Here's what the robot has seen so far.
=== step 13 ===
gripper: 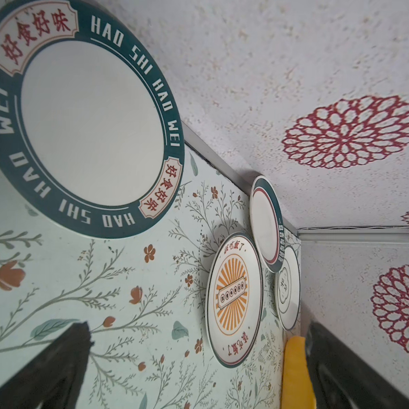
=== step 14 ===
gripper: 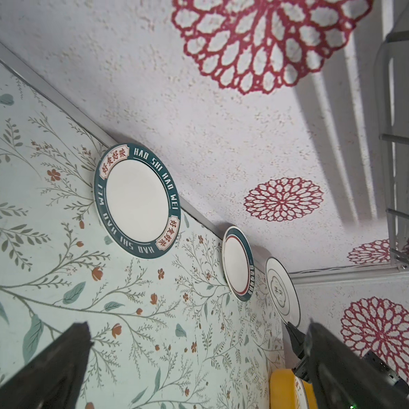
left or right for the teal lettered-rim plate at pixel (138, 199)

Confirmed: left.

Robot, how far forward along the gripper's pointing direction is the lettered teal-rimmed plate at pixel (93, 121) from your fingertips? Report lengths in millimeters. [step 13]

Approx. 146 mm.

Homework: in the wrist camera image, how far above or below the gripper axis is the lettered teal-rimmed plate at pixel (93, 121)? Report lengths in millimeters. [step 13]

A correction of 59 mm up.

